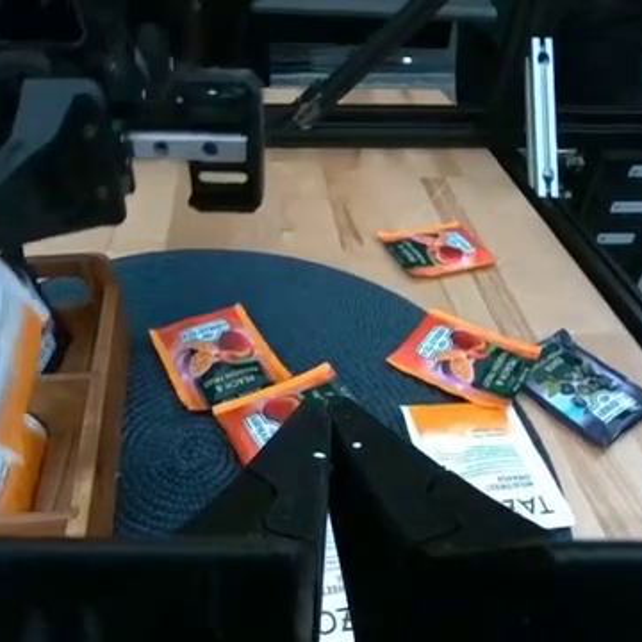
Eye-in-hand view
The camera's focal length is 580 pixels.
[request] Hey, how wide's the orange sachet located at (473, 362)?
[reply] 7.4 centimeters
